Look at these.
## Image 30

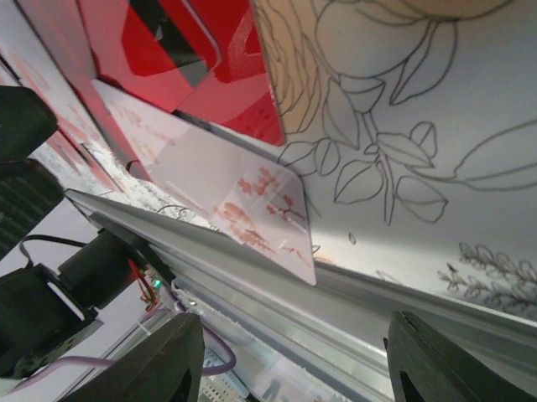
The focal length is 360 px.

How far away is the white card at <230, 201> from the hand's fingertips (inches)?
1.9
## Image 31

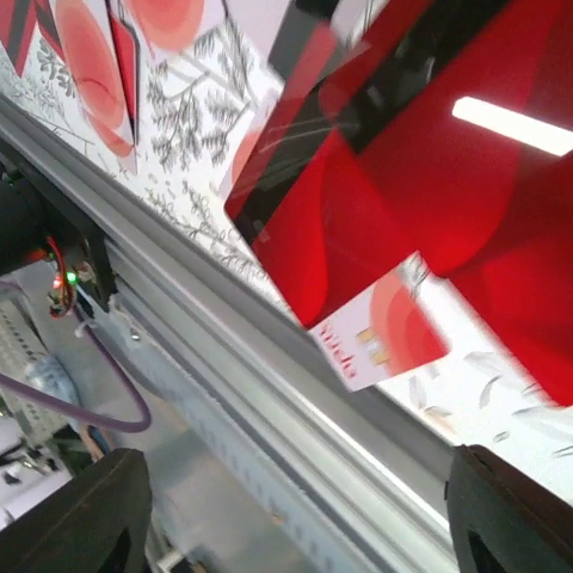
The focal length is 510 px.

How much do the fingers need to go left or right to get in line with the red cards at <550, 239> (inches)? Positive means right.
1.8
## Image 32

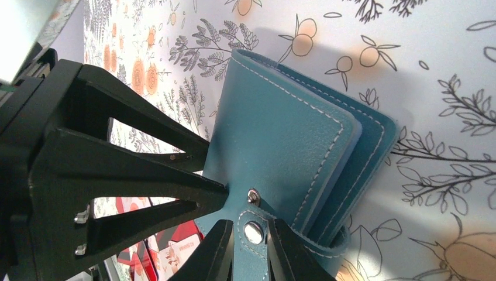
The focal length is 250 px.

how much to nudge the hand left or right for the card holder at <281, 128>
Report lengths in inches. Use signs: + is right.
0.4
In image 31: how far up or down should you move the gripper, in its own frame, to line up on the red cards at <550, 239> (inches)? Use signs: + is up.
1.6
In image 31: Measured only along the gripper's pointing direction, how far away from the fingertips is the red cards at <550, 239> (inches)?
0.8
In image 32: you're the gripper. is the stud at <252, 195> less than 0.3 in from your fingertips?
No.
